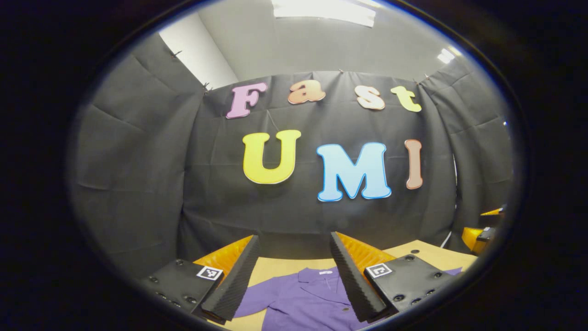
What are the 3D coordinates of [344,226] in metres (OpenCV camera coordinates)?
(0.260, 0.336, 0.663)

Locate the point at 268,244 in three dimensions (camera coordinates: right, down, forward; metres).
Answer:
(-0.137, 0.465, 0.686)

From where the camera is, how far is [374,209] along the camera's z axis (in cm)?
66.1

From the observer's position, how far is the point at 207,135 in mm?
945

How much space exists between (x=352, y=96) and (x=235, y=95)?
0.95 m

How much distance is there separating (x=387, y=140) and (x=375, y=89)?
543 millimetres

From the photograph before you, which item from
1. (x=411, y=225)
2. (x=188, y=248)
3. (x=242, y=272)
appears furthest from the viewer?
(x=188, y=248)

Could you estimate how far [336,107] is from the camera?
855mm

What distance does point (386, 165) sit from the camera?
699 mm

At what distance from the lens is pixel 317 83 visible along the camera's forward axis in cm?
96.6

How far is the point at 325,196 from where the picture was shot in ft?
2.31

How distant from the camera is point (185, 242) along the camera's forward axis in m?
0.75

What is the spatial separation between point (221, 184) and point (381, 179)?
3.027 ft

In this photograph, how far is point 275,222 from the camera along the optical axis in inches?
28.06

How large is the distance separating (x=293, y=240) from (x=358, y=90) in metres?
1.20

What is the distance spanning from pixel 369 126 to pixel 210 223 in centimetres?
119.9

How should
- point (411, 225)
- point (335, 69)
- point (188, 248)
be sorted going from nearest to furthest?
1. point (411, 225)
2. point (188, 248)
3. point (335, 69)

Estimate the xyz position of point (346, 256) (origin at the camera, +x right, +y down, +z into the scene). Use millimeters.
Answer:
(42, 81, 93)

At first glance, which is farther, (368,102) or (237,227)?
(368,102)

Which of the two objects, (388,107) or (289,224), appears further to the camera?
(388,107)

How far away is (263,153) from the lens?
2.751 ft

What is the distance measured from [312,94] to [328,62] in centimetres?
240.0

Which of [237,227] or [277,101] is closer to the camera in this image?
[237,227]
